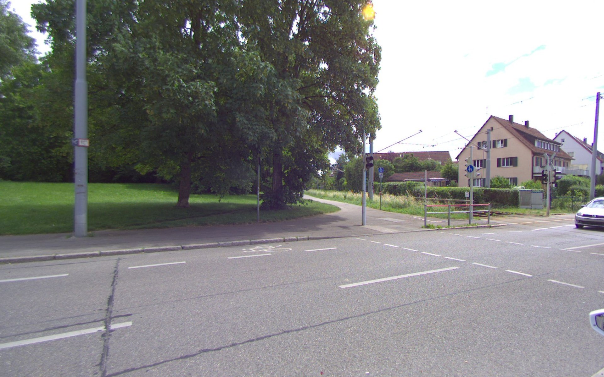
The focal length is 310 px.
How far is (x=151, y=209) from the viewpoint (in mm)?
14044

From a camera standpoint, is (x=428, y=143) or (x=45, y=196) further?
(x=428, y=143)

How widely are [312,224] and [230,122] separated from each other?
4900 millimetres

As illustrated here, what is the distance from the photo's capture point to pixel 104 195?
21.1 metres

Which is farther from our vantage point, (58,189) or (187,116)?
(58,189)

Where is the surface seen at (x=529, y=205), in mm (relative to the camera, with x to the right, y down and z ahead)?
(18354, 1181, 25262)

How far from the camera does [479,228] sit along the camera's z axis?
508 inches

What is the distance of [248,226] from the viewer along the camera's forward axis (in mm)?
11294

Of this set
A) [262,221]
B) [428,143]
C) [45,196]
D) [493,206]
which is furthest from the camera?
[428,143]

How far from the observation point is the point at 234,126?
31.6 ft

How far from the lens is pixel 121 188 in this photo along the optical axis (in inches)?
1081

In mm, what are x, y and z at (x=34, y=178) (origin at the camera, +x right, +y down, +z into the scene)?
(-26702, -1179, 30651)

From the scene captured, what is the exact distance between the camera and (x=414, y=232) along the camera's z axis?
449 inches

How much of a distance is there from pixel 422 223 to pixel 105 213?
13291mm

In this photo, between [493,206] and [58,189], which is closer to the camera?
[58,189]

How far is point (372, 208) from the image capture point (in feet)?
70.2

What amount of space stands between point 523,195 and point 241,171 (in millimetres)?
24332

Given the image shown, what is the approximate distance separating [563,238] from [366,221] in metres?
7.01

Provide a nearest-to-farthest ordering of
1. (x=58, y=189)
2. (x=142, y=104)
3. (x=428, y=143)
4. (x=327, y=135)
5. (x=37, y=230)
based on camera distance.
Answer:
(x=142, y=104) < (x=37, y=230) < (x=327, y=135) < (x=58, y=189) < (x=428, y=143)

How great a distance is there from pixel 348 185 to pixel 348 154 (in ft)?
194

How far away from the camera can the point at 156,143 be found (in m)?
10.2

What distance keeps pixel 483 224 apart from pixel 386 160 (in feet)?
159

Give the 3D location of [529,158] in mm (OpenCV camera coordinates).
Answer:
(31878, -4368, 43783)
